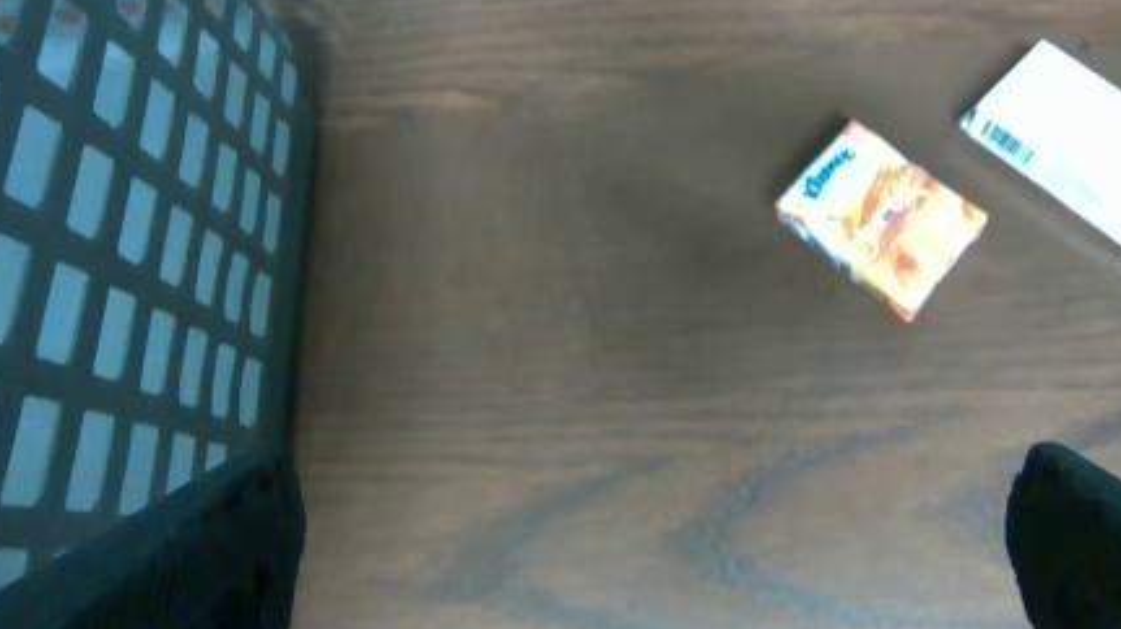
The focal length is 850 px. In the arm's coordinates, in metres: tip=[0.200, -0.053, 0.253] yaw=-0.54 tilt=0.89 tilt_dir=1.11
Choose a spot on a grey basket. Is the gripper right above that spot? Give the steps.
Grey basket: at (66, 110)
Spot straight below the gripper: (718, 552)
Error right in the image ≈ -0.176 m
Error up in the image ≈ 0.110 m
Image right, in the arm's axes = (cos(yaw), sin(yaw)) = (cos(-0.54), sin(-0.54)) = (0.858, -0.514)
Image up, in the arm's axes = (-sin(yaw), cos(yaw)) = (0.514, 0.858)
Move = error right × image right + error up × image up = -0.176 × (0.858, -0.514) + 0.110 × (0.514, 0.858) = (-0.094, 0.185) m
Target = tip + move = (0.200, -0.053) + (-0.094, 0.185) = (0.106, 0.132) m
Distance to move = √((-0.094)² + 0.185²) = 0.208 m
Lined up (within 0.02 m)? 0.208 ≥ 0.02, so no
